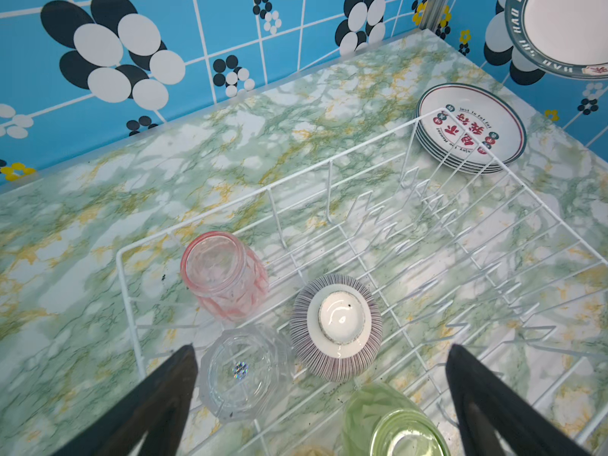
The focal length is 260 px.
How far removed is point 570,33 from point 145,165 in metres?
0.66

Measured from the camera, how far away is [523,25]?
313 millimetres

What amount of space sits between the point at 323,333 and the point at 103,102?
496mm

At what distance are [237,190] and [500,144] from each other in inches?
18.85

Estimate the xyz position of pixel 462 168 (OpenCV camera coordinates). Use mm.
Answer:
(274, -96, 419)

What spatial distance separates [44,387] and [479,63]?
998 mm

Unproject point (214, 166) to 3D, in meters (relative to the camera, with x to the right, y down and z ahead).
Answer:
(-0.153, -0.102, 0.449)

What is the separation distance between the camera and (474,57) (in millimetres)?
628

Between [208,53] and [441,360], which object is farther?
[208,53]

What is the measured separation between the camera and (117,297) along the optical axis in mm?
361

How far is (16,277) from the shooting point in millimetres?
372

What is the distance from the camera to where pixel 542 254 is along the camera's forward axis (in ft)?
1.26

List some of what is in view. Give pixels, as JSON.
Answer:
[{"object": "clear tumbler", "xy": [245, 372]}]

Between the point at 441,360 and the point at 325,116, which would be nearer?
the point at 441,360

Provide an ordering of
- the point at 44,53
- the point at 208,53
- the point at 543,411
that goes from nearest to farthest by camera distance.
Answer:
the point at 543,411 → the point at 44,53 → the point at 208,53

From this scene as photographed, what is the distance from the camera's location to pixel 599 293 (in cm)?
35.9

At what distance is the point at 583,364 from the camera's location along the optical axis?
323mm

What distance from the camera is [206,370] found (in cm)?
22.5
